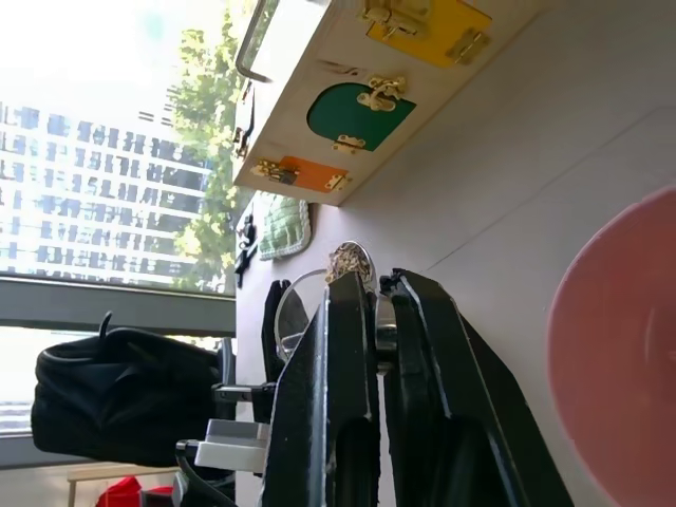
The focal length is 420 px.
The distance from the camera to the point at column 595, row 312 is 0.181 metres.
The distance from the point at column 456, row 106 to the point at column 445, row 214 is 0.086 metres.
As the crow flies, the point at column 636, row 321 to the point at column 407, row 250 is 0.200 metres.
